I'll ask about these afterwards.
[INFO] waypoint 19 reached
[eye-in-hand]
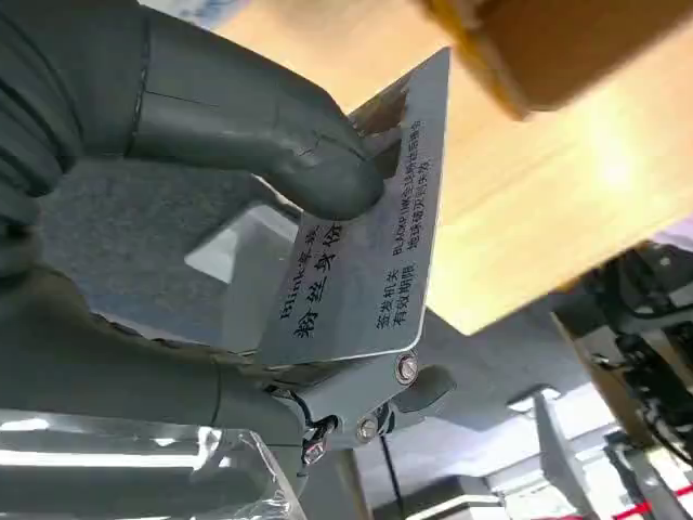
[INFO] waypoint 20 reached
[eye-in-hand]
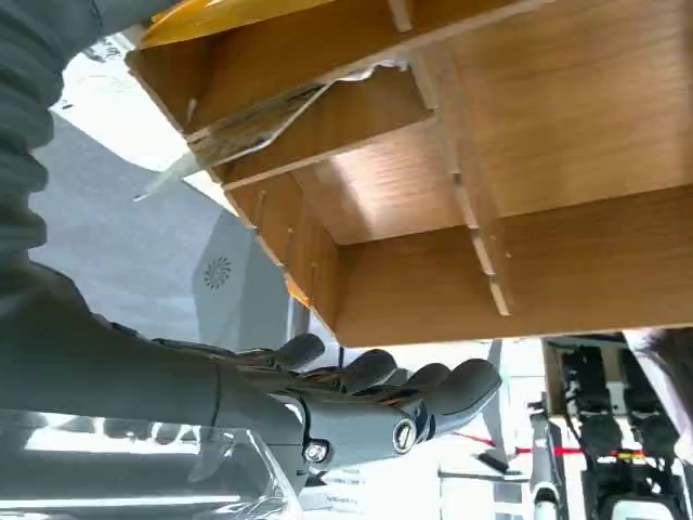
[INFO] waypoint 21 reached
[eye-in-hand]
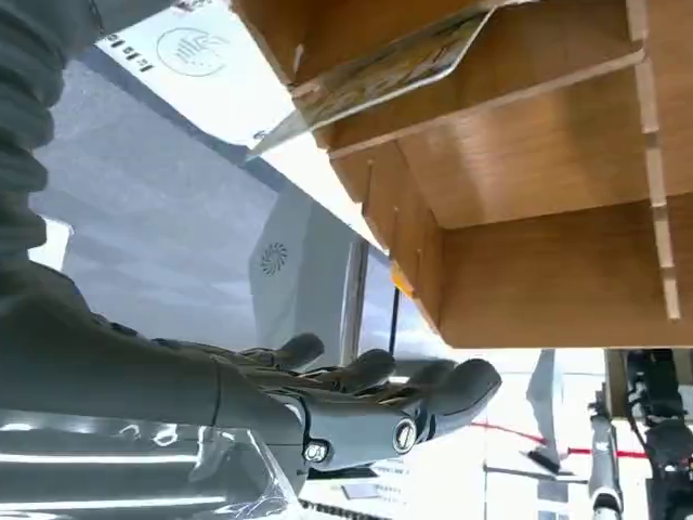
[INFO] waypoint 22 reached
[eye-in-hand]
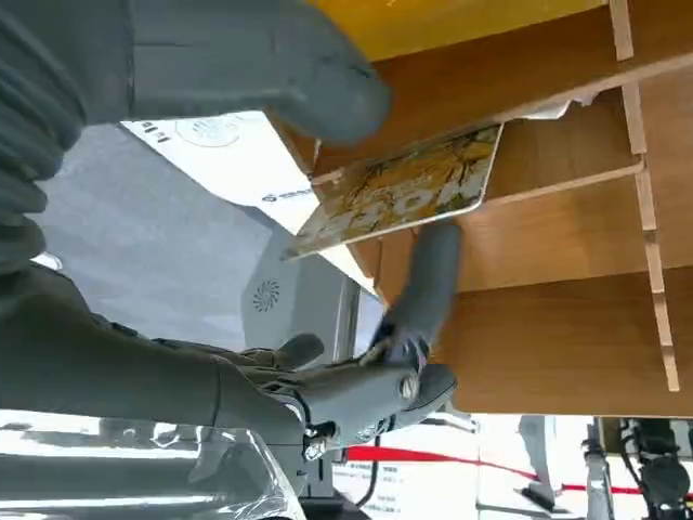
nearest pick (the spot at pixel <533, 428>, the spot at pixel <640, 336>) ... spot at pixel <640, 336>
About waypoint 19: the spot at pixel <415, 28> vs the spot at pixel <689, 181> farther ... spot at pixel <689, 181>
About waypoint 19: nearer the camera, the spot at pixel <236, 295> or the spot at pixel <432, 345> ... spot at pixel <236, 295>
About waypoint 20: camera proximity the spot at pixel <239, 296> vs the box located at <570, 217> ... box located at <570, 217>
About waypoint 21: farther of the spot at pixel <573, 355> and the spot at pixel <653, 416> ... spot at pixel <573, 355>
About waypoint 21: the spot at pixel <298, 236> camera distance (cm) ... 122.7
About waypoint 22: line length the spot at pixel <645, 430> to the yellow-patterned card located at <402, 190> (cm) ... 189.0
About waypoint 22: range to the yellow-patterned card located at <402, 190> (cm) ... 12.0
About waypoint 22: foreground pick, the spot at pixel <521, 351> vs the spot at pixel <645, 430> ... spot at pixel <521, 351>
